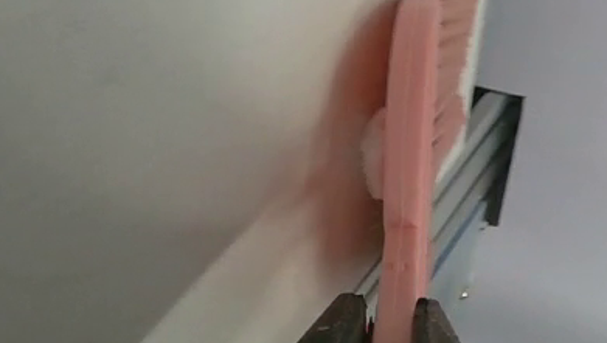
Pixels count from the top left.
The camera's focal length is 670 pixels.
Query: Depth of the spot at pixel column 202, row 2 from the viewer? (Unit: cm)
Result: 11.1 cm
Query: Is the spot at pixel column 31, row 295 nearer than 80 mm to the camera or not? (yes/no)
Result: no
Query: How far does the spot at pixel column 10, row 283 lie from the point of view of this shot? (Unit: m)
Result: 0.098 m
